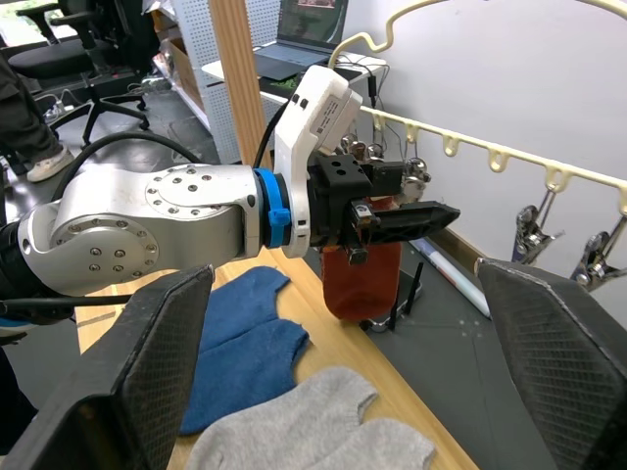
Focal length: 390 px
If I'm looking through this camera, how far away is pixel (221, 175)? 0.236 meters.
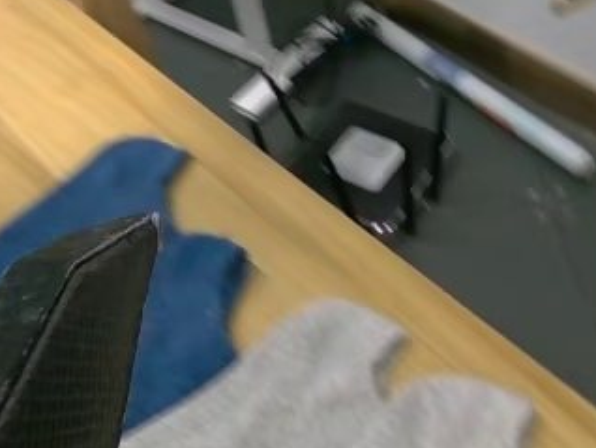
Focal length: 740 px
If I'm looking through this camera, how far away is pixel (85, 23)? 0.583 meters.
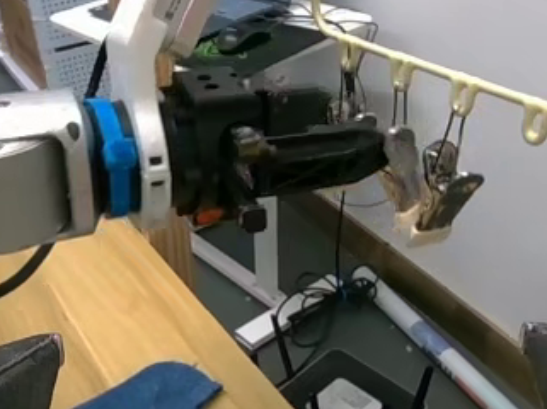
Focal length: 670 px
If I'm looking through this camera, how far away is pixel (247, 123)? 0.291 meters.
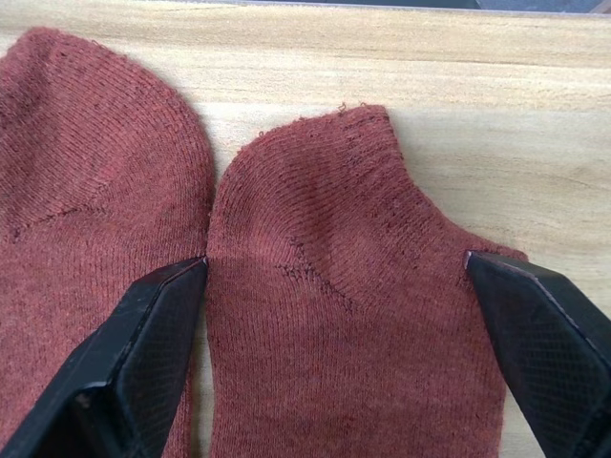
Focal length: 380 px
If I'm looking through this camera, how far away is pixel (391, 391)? 0.099 meters.
